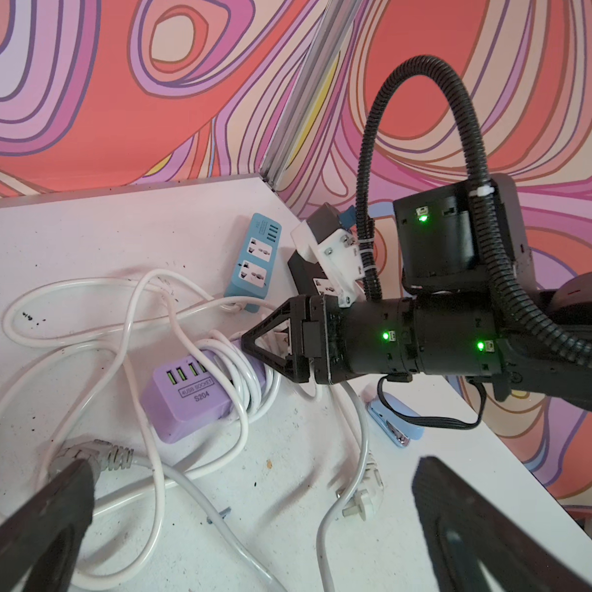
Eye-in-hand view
What's the range from the camera to the blue power strip at 259,247, in mm? A rough figure will do.
=> 479
how wide the purple power strip at 183,399 is, in mm? A rough figure will do.
=> 63
Judging from the image, how far is the purple power strip at 183,399 from the blue power strip at 259,247, in mm? A rough figure will do.
=> 264
